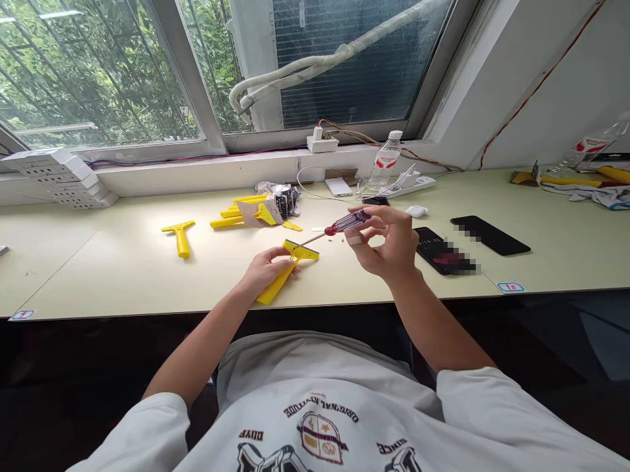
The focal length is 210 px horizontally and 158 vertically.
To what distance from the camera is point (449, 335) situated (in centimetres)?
33.0

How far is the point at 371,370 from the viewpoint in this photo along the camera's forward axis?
1.316 ft

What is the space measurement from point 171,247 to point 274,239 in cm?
29.4

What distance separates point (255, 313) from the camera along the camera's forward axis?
1.879 feet

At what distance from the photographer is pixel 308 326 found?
0.550 meters

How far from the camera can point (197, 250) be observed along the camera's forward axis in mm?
520

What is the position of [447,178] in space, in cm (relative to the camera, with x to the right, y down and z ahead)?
(45.8, -26.9, 83.7)

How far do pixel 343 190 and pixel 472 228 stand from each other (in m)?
0.375

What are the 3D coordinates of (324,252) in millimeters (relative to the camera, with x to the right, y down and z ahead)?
(19, 55, 522)

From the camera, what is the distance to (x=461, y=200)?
2.322 ft

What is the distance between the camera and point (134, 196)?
0.730 meters

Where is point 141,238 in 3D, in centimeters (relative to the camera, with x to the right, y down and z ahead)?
(-51.6, 0.8, 54.3)

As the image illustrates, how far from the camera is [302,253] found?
0.476 metres

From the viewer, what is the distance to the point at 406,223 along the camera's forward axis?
0.818ft

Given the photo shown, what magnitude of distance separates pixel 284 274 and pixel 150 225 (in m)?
0.511

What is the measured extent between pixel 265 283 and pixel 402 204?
1.751 ft

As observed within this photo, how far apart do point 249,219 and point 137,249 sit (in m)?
0.334

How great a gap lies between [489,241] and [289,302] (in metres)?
0.517
